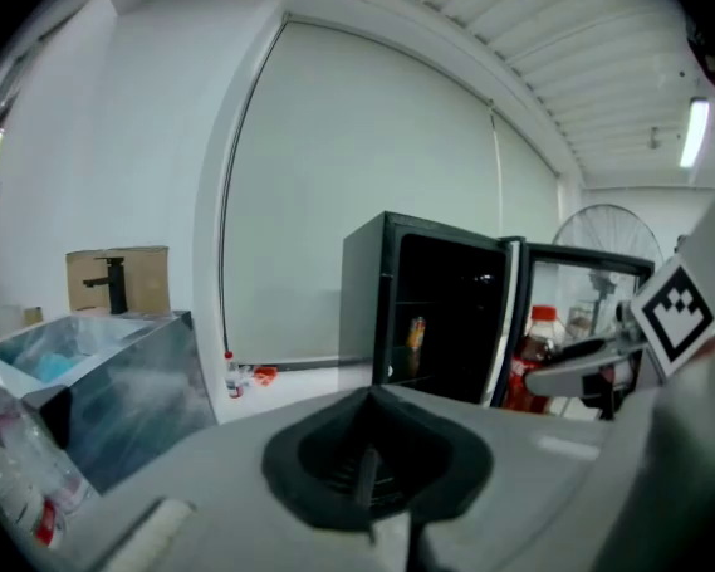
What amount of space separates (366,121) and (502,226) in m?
1.186

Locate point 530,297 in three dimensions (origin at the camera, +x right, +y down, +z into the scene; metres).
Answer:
(0.415, 0.023, 0.360)

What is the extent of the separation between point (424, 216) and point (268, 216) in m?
0.763

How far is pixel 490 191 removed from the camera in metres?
1.129

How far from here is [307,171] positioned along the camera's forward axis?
75.0 cm

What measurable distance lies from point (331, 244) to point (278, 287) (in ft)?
0.962

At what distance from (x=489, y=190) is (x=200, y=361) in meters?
1.848

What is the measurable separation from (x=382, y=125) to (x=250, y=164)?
0.678 meters

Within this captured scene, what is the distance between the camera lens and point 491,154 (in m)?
1.116

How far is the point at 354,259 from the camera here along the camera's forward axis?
45.8cm

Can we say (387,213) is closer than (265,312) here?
Yes

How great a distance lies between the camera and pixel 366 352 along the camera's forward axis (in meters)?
0.359

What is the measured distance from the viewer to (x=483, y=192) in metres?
1.103

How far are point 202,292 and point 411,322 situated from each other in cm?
74.7

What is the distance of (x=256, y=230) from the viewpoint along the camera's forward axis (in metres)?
0.722

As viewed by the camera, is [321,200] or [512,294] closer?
[512,294]

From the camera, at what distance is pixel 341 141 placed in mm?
773

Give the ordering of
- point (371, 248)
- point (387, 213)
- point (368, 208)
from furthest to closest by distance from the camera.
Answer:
1. point (368, 208)
2. point (371, 248)
3. point (387, 213)

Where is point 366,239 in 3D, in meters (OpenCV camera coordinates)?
(0.018, -0.097, 0.389)

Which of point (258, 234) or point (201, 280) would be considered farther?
point (258, 234)

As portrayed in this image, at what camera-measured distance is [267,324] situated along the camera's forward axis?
0.778 m

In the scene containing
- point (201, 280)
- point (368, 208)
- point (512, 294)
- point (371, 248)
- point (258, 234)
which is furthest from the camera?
point (368, 208)

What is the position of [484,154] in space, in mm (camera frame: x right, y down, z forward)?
(924, -982, 1086)
